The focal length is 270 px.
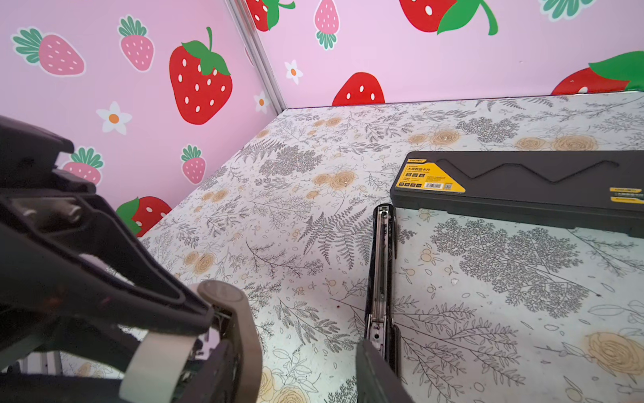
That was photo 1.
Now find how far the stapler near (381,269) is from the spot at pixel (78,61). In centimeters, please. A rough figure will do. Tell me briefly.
~66 centimeters
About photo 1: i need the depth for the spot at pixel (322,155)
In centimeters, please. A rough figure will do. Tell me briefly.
55 centimeters or so.
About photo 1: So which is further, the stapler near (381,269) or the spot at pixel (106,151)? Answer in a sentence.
That's the spot at pixel (106,151).
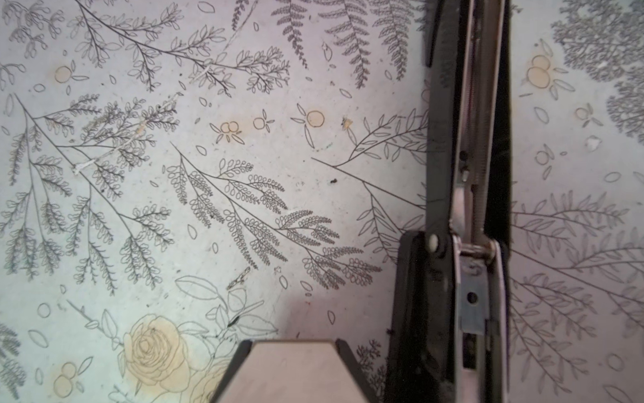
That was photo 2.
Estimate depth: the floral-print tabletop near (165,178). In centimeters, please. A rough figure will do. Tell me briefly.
Depth: 12 centimeters.
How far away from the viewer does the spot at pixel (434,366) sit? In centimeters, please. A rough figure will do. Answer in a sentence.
The depth is 10 centimeters.
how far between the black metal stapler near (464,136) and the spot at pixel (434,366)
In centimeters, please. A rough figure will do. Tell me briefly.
Around 8 centimeters, point to point.
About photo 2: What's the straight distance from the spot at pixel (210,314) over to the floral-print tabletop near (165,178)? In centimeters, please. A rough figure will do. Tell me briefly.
Around 6 centimeters.
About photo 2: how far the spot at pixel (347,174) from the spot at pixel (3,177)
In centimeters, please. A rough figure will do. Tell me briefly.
About 17 centimeters apart.
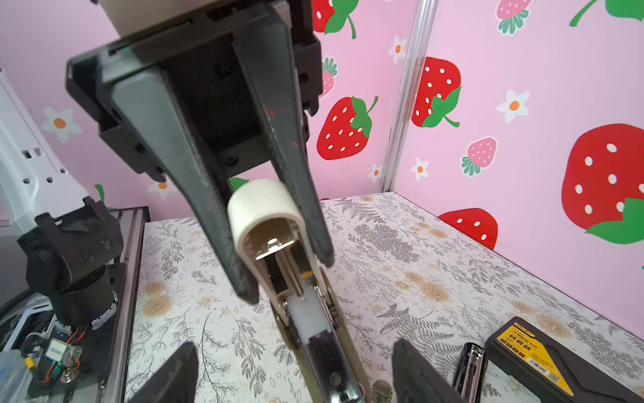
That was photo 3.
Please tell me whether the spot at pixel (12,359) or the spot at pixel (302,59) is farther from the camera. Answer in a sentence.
It's the spot at pixel (12,359).
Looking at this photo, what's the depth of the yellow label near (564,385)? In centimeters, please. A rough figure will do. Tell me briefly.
34 centimeters, roughly.
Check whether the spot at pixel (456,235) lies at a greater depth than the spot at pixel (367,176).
Nope.
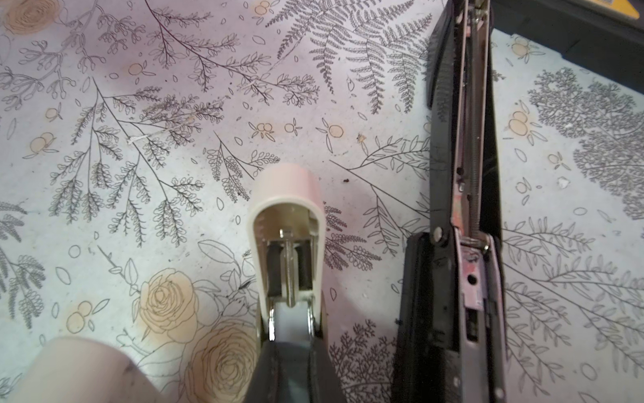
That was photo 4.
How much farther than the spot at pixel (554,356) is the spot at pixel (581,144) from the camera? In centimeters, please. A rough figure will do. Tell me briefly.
Something like 4 centimeters.
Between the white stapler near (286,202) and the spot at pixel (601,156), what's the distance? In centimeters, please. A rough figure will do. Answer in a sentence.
The distance is about 20 centimeters.
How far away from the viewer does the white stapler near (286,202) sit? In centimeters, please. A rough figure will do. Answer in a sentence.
The white stapler near (286,202) sits about 7 centimeters away.
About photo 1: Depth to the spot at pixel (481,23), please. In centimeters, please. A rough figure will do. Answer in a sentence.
The depth is 46 centimeters.
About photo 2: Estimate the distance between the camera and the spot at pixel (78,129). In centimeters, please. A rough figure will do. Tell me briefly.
About 12 centimeters.
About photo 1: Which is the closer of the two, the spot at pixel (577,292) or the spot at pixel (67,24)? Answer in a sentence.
The spot at pixel (577,292) is nearer.
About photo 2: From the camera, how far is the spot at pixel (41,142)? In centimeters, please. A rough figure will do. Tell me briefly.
12 centimeters or so.
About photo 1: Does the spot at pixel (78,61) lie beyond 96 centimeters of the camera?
Nope.
